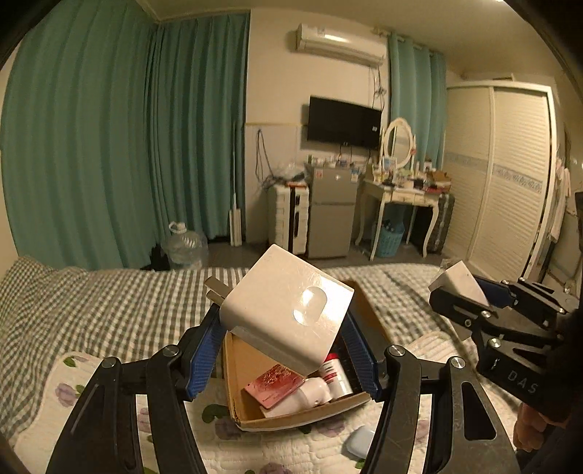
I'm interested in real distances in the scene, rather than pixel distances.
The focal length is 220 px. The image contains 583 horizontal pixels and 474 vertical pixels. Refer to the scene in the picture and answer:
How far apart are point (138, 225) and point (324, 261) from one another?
1649mm

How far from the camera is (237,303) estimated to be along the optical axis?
0.089 meters

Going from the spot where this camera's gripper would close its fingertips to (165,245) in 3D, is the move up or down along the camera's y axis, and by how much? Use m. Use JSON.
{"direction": "up", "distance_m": 0.066}

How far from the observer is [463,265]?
0.131m

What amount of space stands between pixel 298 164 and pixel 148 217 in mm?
1482

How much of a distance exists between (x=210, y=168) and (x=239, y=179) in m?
0.300

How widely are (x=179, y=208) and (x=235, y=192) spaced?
58.6 cm

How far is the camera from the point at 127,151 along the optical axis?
1301 millimetres

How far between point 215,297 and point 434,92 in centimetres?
298.1

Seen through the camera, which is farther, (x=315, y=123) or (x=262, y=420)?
(x=315, y=123)

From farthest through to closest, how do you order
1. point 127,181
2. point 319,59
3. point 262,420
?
point 319,59, point 127,181, point 262,420

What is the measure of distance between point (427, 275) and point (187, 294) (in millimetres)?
624

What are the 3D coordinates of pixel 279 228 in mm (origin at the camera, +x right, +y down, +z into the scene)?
(-30, -170, 1785)

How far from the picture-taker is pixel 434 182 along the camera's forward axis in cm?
178.5

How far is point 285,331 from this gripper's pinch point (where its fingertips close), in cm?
4.6

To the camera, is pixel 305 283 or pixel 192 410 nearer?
pixel 305 283

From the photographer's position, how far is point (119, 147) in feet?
3.836

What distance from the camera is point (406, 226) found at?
2.297 meters

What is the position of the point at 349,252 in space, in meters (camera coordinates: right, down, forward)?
(0.638, 0.029, 2.105)

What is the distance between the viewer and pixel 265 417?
0.767 feet

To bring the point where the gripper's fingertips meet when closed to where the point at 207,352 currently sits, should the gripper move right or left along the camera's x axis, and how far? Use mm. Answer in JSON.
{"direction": "left", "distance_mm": 31}

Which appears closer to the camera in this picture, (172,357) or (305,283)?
(172,357)

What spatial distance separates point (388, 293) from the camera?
48.8 cm

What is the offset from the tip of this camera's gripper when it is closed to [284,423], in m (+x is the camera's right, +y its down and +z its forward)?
(0.001, 0.162, 0.068)

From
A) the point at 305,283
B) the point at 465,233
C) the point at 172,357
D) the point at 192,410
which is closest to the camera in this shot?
the point at 172,357

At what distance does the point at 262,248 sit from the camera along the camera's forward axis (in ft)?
7.172

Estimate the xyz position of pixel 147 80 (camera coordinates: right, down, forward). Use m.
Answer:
(-1.241, -1.545, 1.311)
